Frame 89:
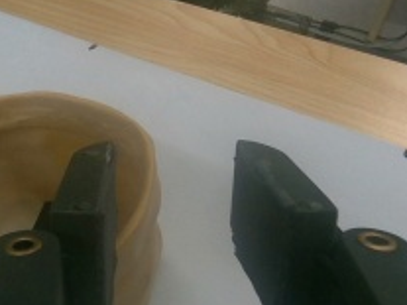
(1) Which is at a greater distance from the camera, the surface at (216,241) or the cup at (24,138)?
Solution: The surface at (216,241)
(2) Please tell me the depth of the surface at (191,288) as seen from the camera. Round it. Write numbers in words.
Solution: Eighteen centimetres
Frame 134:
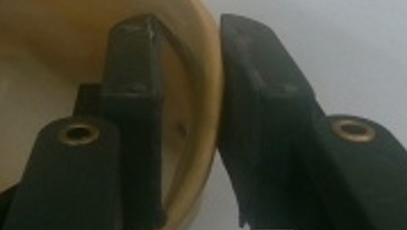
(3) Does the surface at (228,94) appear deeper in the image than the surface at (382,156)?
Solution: Yes
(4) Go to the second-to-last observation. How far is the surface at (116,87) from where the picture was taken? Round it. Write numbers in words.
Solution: Twenty-six centimetres
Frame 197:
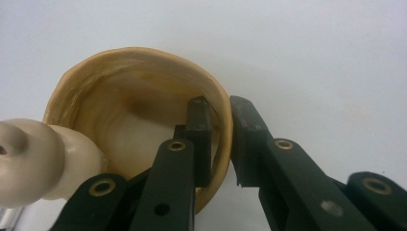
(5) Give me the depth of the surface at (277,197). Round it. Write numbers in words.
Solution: Seven centimetres
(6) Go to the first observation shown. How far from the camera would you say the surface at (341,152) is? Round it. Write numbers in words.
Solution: Twenty-three centimetres
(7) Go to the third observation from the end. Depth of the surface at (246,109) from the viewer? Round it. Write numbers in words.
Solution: Twenty-five centimetres
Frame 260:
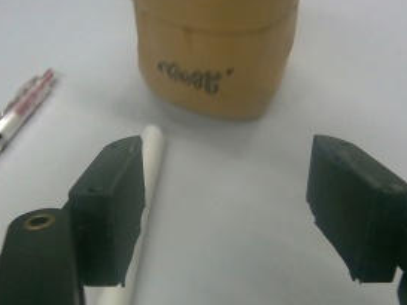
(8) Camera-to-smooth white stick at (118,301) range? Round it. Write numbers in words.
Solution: Thirteen centimetres
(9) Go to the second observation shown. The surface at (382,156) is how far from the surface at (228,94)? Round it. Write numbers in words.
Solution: Three centimetres
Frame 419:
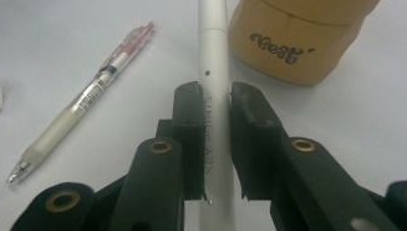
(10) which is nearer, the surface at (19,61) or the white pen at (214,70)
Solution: The white pen at (214,70)
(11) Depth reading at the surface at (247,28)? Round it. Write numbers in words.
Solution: Seventeen centimetres
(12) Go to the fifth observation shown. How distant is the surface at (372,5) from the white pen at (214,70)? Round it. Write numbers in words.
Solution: Ten centimetres
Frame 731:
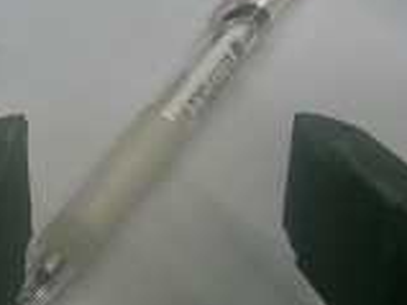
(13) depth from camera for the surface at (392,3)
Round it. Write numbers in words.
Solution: Sixteen centimetres
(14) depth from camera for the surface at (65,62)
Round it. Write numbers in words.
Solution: Fourteen centimetres
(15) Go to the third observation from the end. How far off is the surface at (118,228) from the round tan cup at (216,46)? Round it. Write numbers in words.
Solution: Nine centimetres
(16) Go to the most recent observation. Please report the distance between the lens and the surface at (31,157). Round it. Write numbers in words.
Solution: Thirteen centimetres
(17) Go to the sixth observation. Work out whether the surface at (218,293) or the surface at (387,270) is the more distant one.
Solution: The surface at (218,293)
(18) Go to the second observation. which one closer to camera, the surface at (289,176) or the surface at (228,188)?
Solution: The surface at (289,176)
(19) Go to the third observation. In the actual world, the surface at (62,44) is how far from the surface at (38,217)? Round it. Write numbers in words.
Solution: Fifteen centimetres
